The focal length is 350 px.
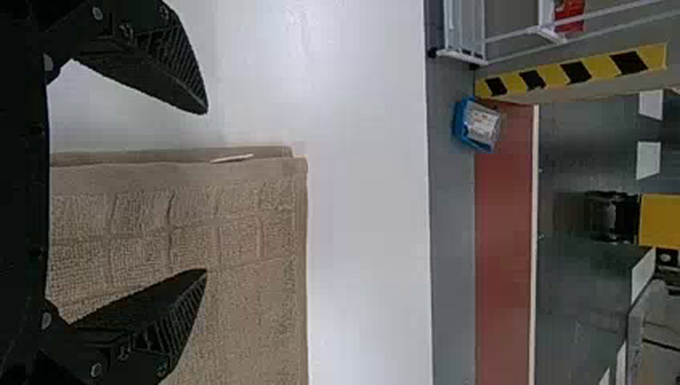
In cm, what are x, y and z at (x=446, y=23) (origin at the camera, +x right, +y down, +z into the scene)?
(49.7, -78.5, 161.4)

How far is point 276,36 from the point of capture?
259 millimetres

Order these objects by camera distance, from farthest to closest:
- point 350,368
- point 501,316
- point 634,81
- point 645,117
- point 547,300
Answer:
point 645,117, point 547,300, point 501,316, point 634,81, point 350,368

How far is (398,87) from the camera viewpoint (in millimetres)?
343

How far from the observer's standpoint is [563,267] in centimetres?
312.7

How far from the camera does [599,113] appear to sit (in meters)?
3.631

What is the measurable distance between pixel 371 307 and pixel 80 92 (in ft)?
0.925

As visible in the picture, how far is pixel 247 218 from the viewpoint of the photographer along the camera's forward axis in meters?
0.233

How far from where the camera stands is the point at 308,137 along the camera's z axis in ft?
0.926

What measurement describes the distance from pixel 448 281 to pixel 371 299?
1667 mm

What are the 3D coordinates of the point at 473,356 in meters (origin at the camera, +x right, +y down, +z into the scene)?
(0.812, 1.009, 2.096)

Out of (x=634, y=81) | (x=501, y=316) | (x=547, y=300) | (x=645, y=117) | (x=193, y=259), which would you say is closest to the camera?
(x=193, y=259)

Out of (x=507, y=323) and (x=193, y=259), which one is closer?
(x=193, y=259)

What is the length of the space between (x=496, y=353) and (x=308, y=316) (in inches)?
97.28

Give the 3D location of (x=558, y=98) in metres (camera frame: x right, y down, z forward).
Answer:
(1.357, -0.574, 2.137)

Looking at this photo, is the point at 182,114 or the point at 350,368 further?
the point at 350,368

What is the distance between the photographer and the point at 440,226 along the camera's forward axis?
178.8 centimetres

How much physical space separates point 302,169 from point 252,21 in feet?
0.364

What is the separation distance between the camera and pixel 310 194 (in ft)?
0.941

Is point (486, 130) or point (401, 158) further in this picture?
point (486, 130)

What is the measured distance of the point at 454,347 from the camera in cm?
194.0

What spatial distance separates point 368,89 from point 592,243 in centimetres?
438.6

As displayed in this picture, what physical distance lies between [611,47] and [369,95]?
167.0cm
